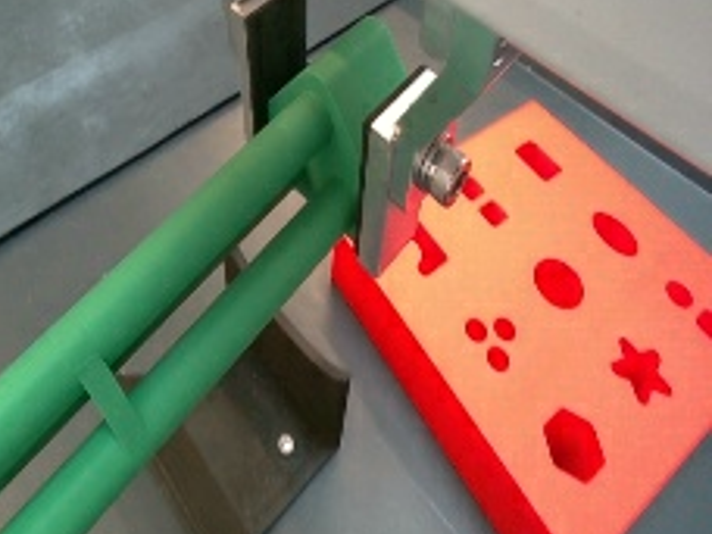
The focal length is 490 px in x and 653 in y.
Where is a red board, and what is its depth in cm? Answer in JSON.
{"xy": [551, 326], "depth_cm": 33.2}
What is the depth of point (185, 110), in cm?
48.7
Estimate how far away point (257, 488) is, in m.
0.317
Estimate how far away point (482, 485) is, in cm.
31.1
